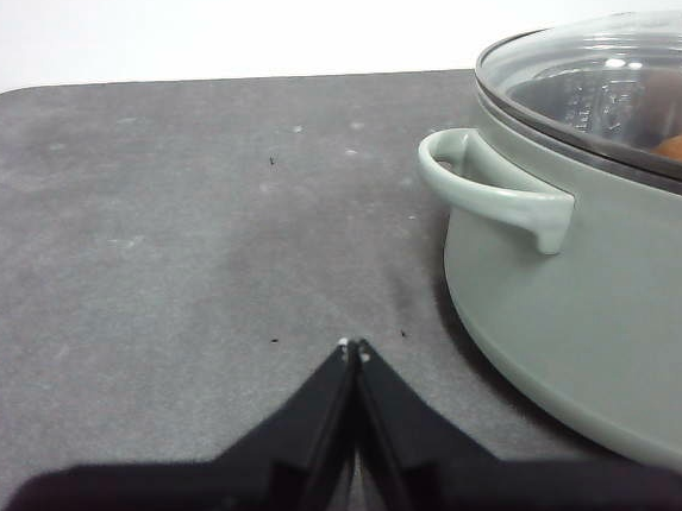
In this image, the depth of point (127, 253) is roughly 38.1 cm.
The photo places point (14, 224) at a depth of 41.9 cm.
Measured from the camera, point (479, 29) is 72.9 cm away.
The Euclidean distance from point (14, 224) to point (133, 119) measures 22.3 cm.
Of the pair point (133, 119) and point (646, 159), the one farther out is point (133, 119).
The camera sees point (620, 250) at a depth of 18.4 cm.
